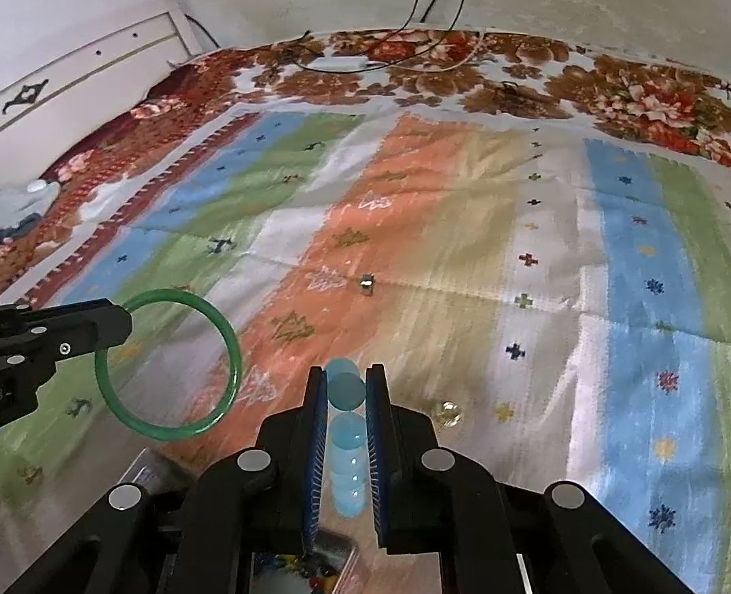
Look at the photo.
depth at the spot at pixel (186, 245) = 47 cm
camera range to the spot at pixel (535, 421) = 28 cm
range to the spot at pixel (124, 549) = 5 cm
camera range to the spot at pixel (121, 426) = 29 cm
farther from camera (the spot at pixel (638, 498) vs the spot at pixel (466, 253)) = The spot at pixel (466, 253)
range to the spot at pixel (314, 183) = 55 cm
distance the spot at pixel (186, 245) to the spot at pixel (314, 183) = 19 cm
